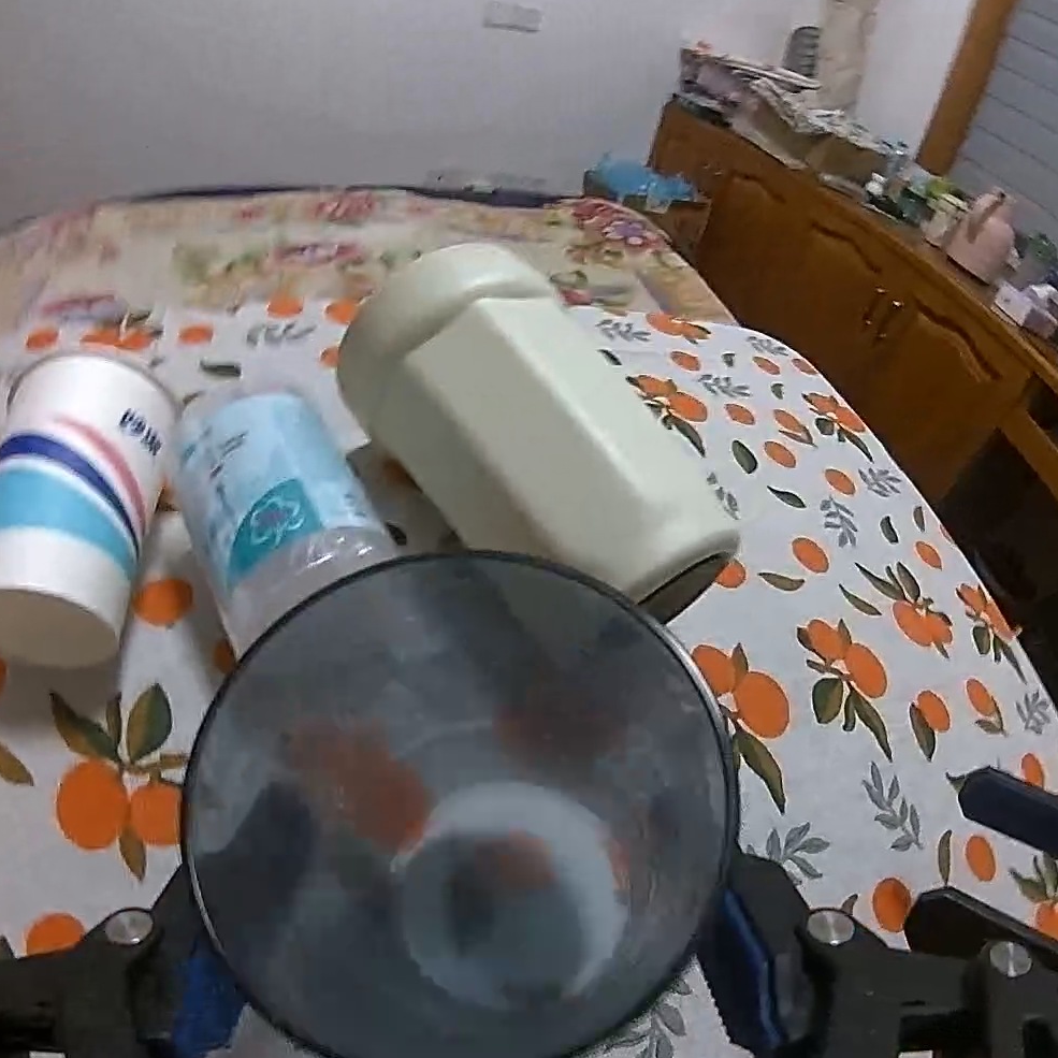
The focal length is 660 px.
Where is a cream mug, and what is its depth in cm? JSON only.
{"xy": [534, 437], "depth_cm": 18.2}
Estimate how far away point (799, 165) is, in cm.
128.9
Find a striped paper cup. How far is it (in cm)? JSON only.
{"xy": [73, 512], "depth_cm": 15.5}
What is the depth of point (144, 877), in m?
0.152
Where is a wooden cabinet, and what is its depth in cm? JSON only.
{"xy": [922, 328], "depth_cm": 110.4}
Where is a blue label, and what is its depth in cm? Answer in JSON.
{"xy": [267, 512], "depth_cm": 16.5}
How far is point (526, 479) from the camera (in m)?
0.181
